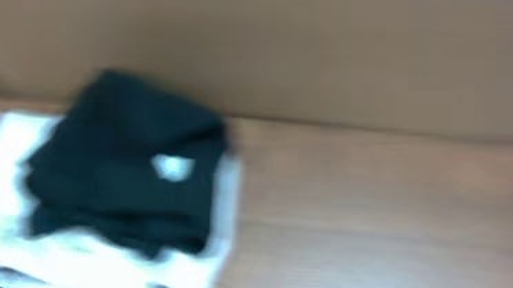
Q: The gripper's maximum opening is 40 cm. Is the black garment near (95, 182) narrow enough to go between the fingers? Reply YES or NO.
A: YES
Q: In the camera's frame, what displacement brings the small white logo near (171, 166) to where the black garment near (95, 182) is? Give left/right, up/down and forward/back.
A: left: 7.2 cm; down: 1.6 cm; back: 3.0 cm
